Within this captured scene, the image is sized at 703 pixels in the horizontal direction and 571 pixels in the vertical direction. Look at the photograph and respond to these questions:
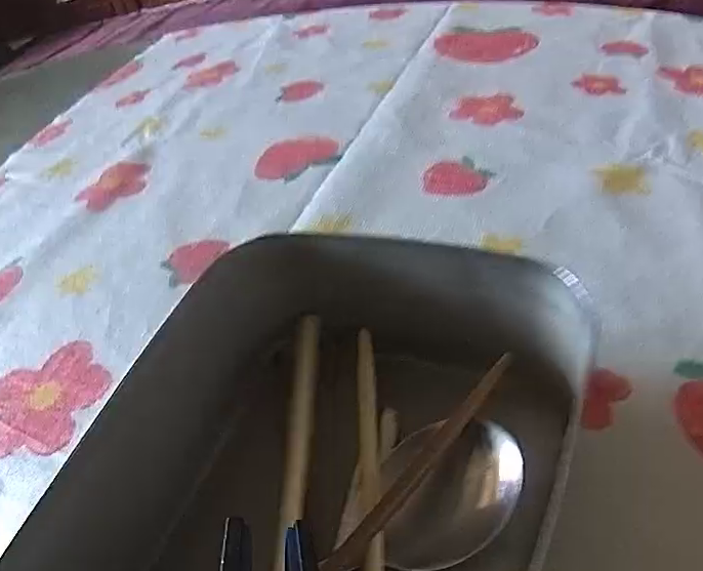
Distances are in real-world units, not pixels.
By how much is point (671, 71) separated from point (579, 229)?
0.203m

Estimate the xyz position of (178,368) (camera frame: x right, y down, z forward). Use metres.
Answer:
(-0.054, 0.025, 0.190)

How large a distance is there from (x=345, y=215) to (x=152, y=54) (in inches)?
17.17

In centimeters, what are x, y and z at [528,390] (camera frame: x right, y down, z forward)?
(5.9, 3.3, 20.1)

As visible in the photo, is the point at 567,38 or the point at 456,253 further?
the point at 567,38

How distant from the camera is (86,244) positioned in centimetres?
34.4

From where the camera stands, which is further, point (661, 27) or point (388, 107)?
point (661, 27)

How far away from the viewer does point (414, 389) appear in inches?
8.44

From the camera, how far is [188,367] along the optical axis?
0.194 m

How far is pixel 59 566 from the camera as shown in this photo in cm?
14.6

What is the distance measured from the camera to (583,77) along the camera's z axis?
0.383 meters

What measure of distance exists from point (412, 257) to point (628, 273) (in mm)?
106

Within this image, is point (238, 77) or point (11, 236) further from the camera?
point (238, 77)

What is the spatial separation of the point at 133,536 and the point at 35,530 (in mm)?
41

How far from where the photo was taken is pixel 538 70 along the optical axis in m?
0.400

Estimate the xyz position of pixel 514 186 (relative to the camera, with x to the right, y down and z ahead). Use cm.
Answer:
(8.0, -5.0, 30.0)

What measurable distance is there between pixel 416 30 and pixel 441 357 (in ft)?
1.217

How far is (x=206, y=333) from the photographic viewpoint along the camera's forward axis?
0.201 m

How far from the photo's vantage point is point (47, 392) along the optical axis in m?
0.255

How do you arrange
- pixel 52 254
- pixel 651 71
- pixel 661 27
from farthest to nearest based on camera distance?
pixel 661 27
pixel 651 71
pixel 52 254

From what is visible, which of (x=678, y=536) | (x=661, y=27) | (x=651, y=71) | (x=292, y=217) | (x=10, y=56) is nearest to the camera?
(x=678, y=536)

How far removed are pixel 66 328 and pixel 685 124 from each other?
1.165 feet

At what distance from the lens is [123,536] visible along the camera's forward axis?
0.170 metres
